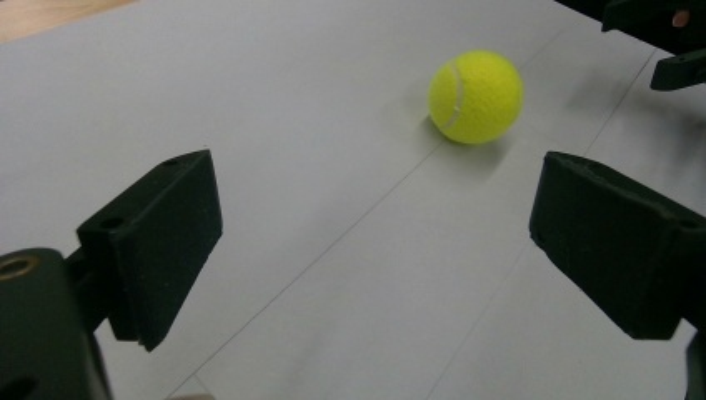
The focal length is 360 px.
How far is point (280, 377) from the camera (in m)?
0.175
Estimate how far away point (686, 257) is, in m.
0.061
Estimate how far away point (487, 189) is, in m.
0.264
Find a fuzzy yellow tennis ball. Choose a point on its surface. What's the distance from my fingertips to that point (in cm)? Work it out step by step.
Where the fingertips would meet: at (369, 184), depth ~ 10.8 cm
Fuzzy yellow tennis ball: at (477, 82), depth ~ 23.8 cm
Forward = object depth - fingertip depth = 23.8 - 10.8 = 13.0 cm
Right of the fingertips ~ 7.7 cm
Down from the fingertips ~ -7.3 cm
Total distance = sqrt(forward**2 + right**2 + down**2) = sqrt(13.0**2 + 7.7**2 + (-7.3)**2) = 16.8 cm
